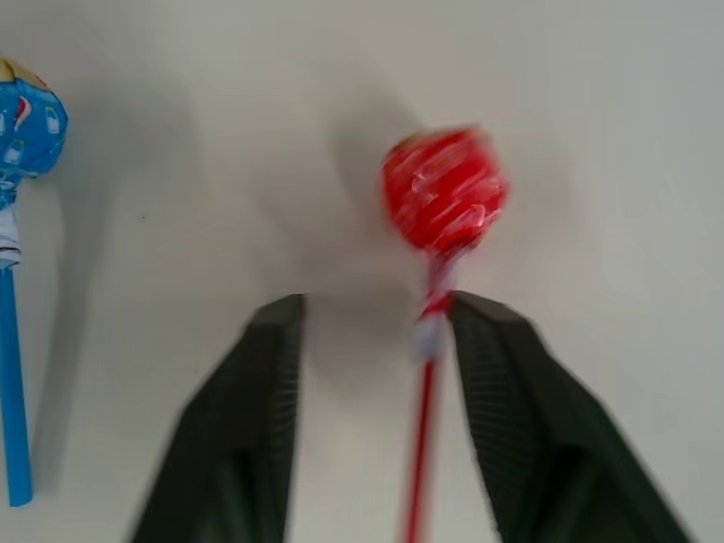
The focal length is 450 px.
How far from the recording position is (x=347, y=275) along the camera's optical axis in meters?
0.109

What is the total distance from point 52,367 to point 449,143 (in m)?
0.109

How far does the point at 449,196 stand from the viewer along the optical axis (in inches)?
3.66

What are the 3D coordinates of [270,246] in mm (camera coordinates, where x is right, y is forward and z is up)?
(-21, 110, 5)

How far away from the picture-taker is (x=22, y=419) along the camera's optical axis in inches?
4.27

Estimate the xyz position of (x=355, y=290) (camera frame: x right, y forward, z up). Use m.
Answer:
(0.000, 0.108, -0.006)

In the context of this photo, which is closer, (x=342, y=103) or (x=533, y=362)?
(x=533, y=362)

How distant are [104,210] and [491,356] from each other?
9.8cm

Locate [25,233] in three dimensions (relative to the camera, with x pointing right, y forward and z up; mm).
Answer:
(-82, 111, 8)

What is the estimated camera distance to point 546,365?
0.225ft

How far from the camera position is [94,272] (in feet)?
0.368

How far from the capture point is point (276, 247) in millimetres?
110

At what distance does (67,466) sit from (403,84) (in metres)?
0.127

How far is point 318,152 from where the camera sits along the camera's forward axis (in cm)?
11.4

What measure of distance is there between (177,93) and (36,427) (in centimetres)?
9.0

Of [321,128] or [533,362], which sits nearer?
[533,362]

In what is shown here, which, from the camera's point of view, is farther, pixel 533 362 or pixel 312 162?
pixel 312 162

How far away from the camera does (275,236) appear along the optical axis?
0.363ft

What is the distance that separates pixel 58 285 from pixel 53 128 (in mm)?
38

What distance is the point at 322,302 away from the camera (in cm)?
10.7

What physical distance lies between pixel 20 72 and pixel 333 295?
0.085m
